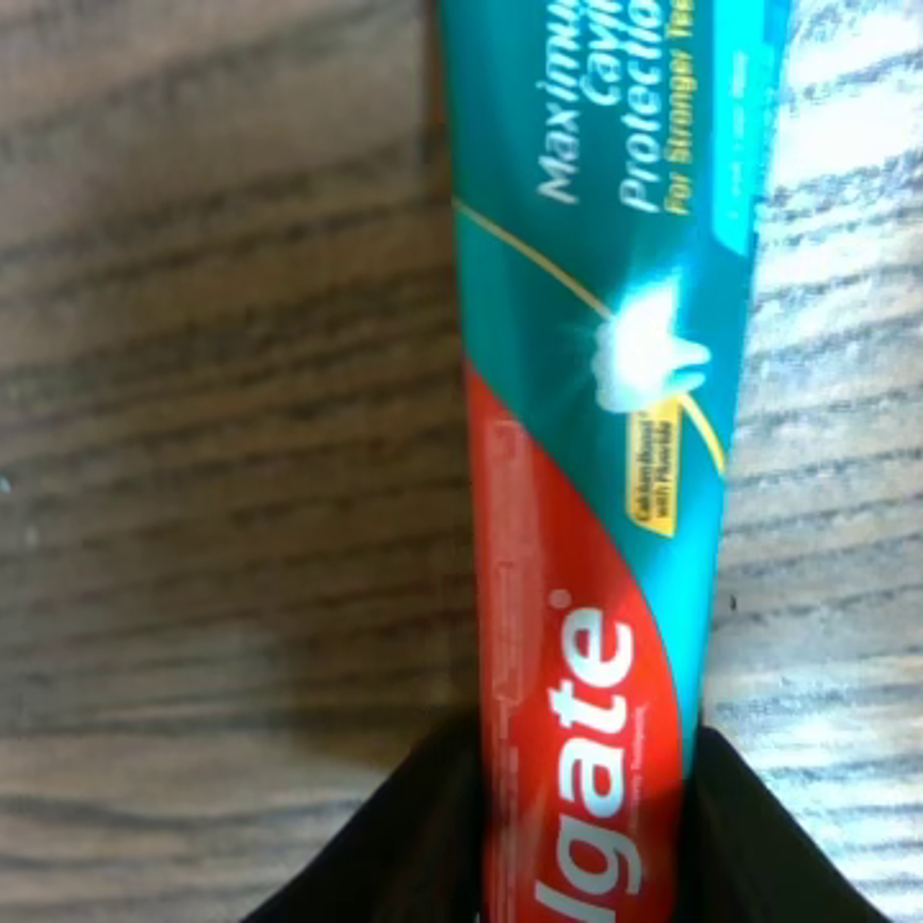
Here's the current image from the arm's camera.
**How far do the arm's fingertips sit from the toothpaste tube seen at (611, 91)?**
7.0cm

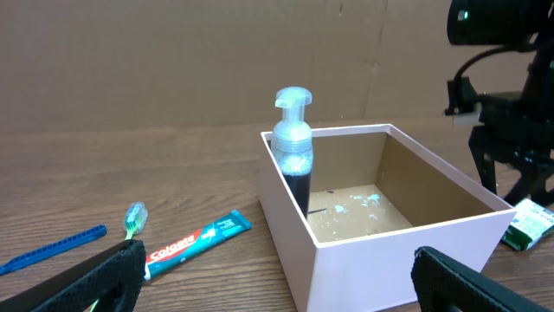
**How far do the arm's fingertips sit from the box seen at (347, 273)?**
14.3cm

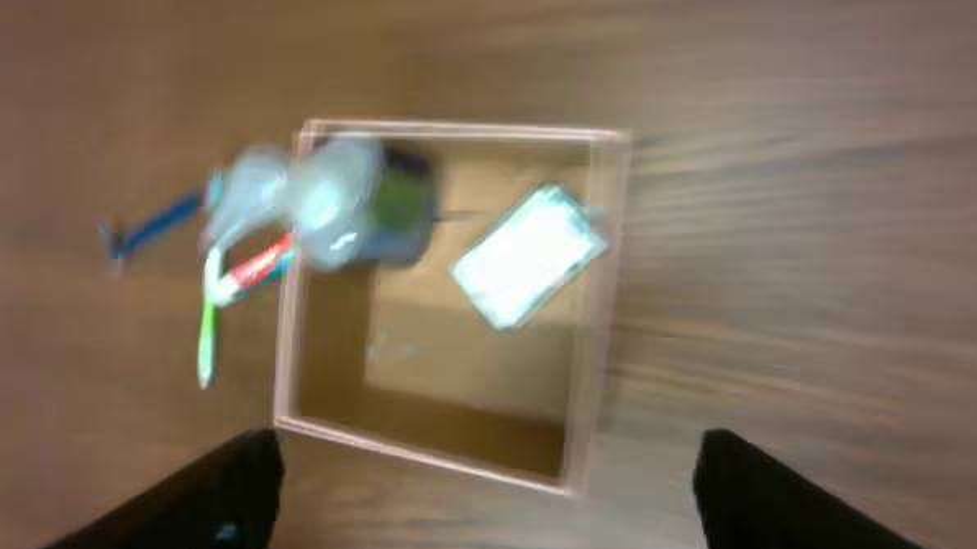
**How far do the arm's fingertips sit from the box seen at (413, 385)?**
32.4cm

